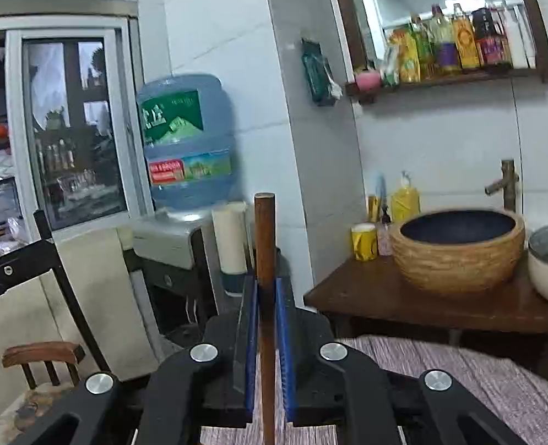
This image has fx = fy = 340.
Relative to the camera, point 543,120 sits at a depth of 76.3 centimeters.
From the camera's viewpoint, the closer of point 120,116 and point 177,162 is point 177,162.
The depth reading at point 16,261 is 14.4 centimeters.
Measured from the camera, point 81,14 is 83.8 centimeters away.
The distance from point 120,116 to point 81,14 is 40.3 centimeters.
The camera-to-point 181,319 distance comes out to 109.5 centimeters.
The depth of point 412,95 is 102.1 centimeters.
